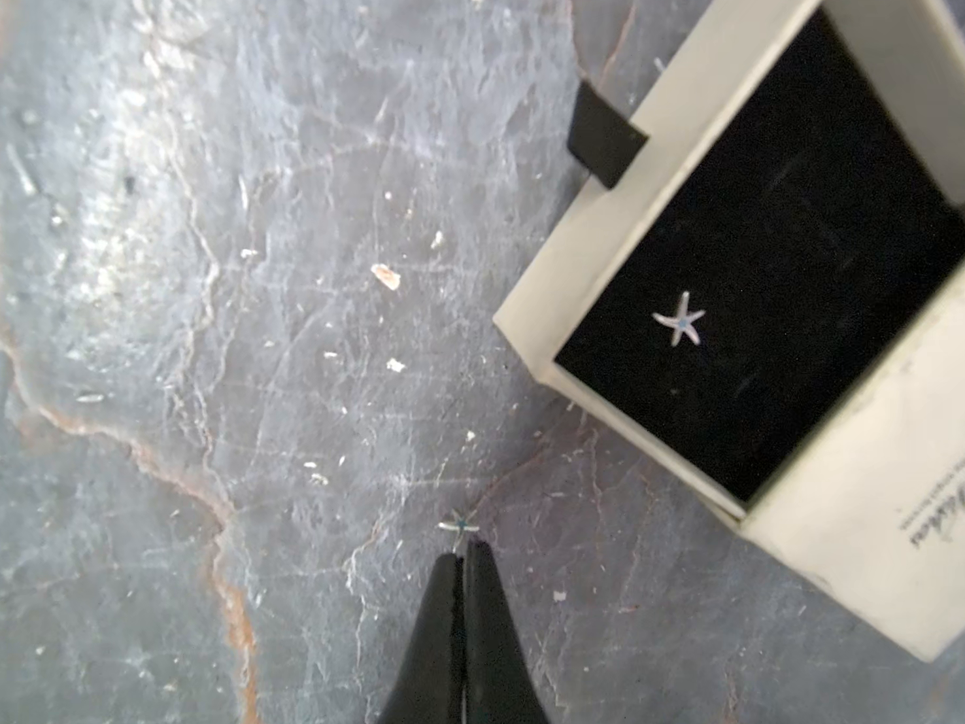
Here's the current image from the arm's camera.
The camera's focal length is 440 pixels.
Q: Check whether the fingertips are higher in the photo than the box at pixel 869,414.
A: no
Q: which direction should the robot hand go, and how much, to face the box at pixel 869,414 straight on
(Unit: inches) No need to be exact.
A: right: 3 inches; up: 2 inches
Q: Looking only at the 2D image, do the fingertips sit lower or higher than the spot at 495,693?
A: higher
